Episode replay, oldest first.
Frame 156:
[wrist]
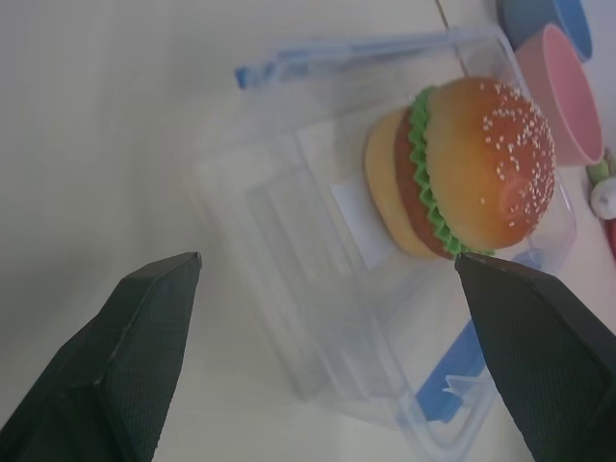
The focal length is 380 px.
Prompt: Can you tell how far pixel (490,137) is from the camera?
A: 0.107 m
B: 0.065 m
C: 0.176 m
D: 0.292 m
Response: C: 0.176 m

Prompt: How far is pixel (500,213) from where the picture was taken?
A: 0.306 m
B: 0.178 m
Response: B: 0.178 m

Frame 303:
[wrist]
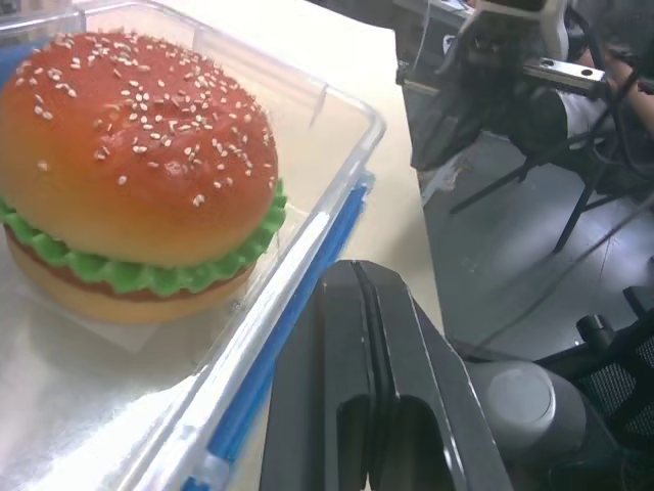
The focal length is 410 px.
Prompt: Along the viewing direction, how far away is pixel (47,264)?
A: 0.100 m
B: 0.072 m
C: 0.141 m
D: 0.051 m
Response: C: 0.141 m

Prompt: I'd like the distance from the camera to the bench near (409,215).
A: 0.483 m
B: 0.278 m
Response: B: 0.278 m

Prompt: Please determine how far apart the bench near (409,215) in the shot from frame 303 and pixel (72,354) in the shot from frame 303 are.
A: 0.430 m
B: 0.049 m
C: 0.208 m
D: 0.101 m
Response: C: 0.208 m

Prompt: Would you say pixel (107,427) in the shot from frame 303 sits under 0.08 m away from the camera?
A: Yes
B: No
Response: B: No

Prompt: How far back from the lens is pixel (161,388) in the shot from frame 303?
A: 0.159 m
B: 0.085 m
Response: A: 0.159 m

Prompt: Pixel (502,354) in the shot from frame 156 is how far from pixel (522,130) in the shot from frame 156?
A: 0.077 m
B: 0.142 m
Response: B: 0.142 m

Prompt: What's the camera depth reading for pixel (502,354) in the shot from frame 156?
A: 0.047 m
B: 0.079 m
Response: B: 0.079 m

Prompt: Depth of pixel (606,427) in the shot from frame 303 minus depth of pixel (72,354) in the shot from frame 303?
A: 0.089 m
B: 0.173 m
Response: B: 0.173 m

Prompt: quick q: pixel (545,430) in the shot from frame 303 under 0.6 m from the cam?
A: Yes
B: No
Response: A: Yes

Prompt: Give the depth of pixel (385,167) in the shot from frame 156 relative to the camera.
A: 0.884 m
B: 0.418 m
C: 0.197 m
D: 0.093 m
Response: C: 0.197 m

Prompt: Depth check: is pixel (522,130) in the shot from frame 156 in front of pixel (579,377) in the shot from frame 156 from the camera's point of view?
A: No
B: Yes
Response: A: No

